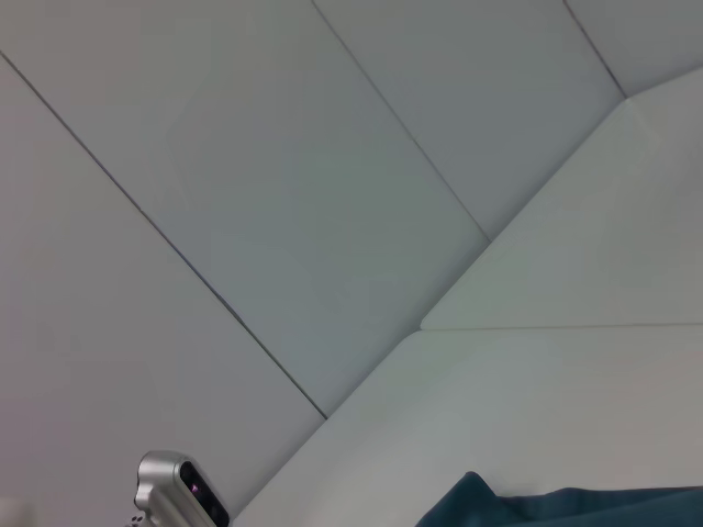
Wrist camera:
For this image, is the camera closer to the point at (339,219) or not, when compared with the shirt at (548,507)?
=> No
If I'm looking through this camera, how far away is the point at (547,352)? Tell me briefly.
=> Relative to the camera, the point at (547,352) sits at a depth of 66.1 cm.
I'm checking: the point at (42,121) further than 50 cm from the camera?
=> Yes
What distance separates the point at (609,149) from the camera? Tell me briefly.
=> From the viewpoint of this photo, the point at (609,149) is 103.5 cm away.
